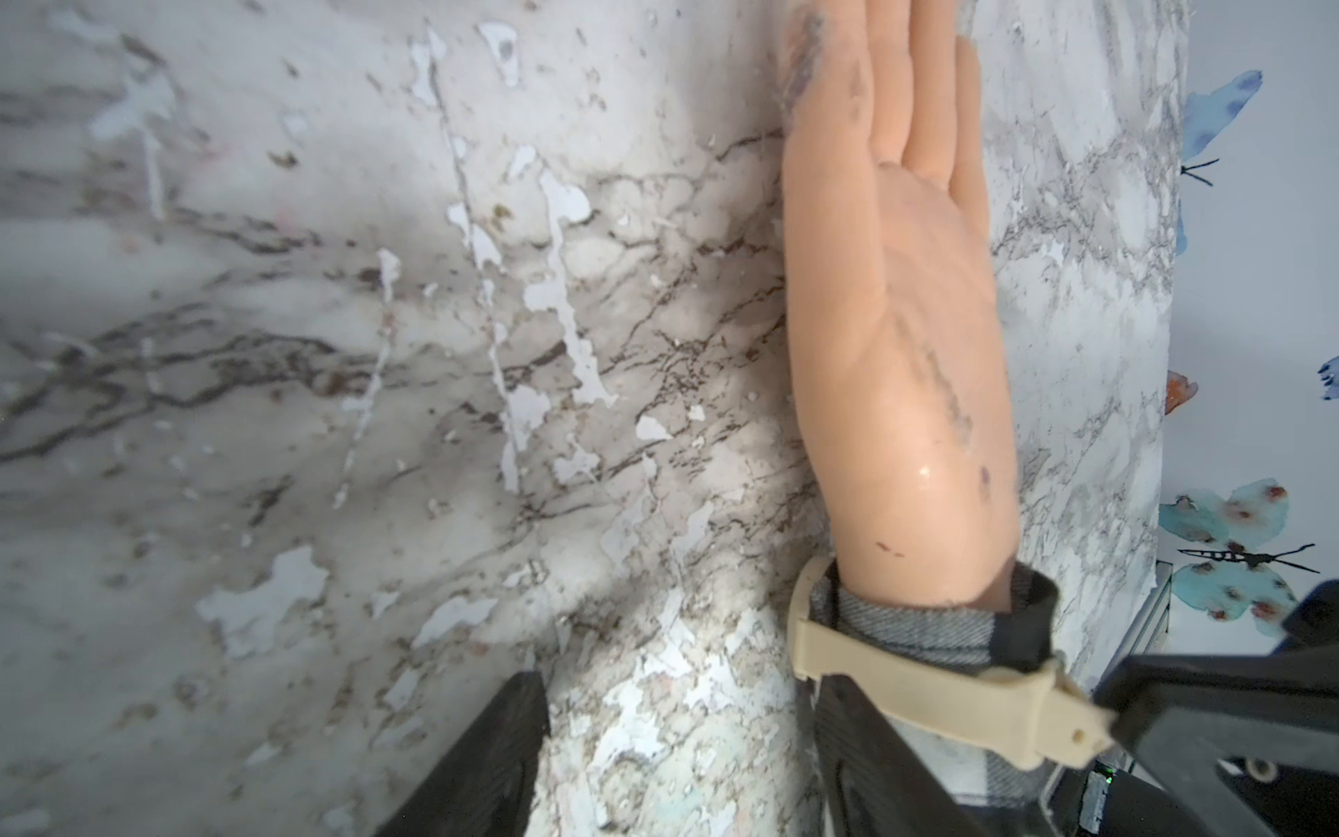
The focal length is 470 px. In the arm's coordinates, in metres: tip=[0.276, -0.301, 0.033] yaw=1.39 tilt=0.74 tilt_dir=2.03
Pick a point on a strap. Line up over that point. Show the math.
Strap: pixel (904, 667)
Going straight down, the gripper lands at: (625, 650)
Gap right in the picture ≈ 0.053 m
Gap up in the picture ≈ -0.004 m
Picture right, in the arm's axes = (cos(yaw), sin(yaw)) = (cos(1.39), sin(1.39)) = (0.180, 0.984)
Picture up, in the arm's axes = (-sin(yaw), cos(yaw)) = (-0.984, 0.180)
Move = gap right × picture right + gap up × picture up = 0.053 × (0.180, 0.984) + (-0.004) × (-0.984, 0.180) = (0.013, 0.051) m
New position = tip + move = (0.276, -0.301) + (0.013, 0.051) = (0.289, -0.250) m
Distance to move = √(0.013² + 0.051²) = 0.053 m
Lined up before the move (within 0.02 m)? 0.053 ≥ 0.02, so no
